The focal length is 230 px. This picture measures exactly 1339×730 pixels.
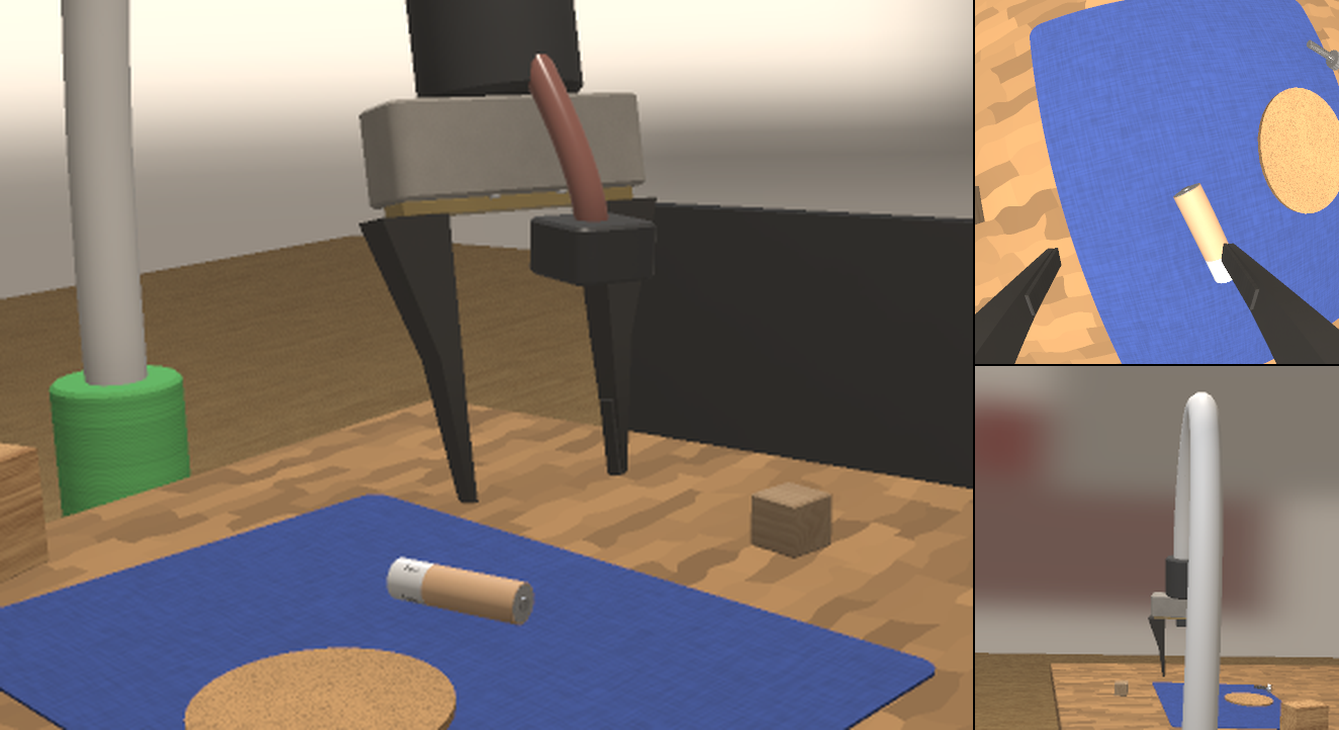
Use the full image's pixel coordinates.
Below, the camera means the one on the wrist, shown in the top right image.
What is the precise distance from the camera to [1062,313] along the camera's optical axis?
0.14 metres

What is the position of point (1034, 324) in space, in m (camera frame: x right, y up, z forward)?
(-0.095, -0.114, 0.139)

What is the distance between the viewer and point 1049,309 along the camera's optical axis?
141 millimetres

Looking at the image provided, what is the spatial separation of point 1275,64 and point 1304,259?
161mm

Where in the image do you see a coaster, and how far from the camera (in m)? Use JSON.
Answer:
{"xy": [1301, 150], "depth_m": 0.152}

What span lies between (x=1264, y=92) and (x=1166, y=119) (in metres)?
0.08

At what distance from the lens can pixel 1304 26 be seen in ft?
0.51

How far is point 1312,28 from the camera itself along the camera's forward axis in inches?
6.19

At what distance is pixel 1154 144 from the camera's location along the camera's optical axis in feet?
0.47

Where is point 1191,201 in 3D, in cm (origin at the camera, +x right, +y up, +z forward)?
(2.0, -1.1, 12.9)

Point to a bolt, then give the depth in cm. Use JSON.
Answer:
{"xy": [1332, 57], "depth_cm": 14.6}

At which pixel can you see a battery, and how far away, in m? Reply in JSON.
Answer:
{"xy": [1204, 228], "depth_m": 0.130}

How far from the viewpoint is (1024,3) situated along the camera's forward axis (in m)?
0.13

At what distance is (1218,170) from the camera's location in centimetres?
14.9

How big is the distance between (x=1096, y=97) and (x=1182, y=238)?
0.353ft

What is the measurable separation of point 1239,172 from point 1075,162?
0.11 metres

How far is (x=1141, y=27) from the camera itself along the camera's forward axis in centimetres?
14.1
